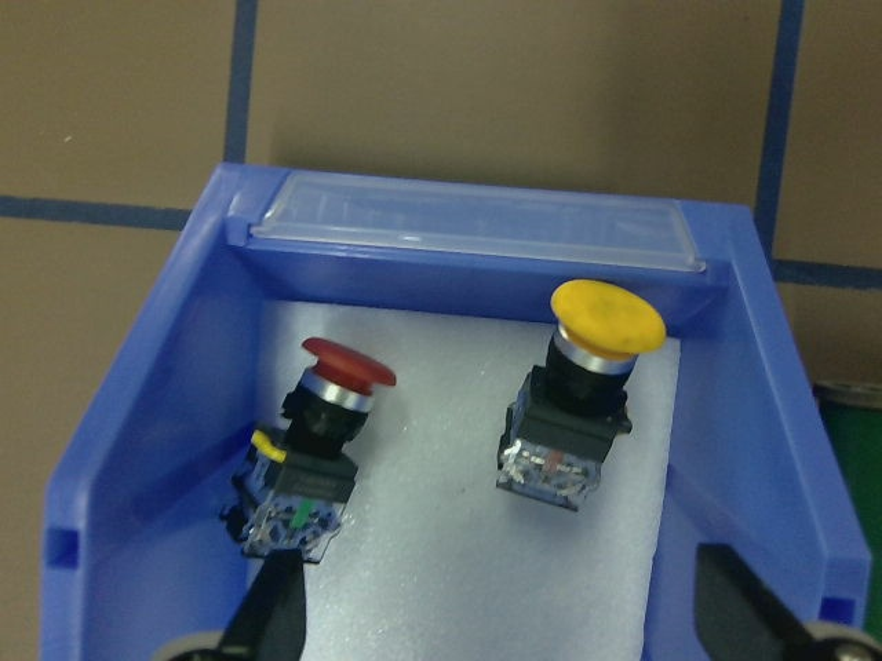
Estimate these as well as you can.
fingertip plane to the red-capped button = 2.9 inches
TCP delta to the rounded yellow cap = right by 1.5 inches, up by 2.2 inches and forward by 1.8 inches
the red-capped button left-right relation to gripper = left
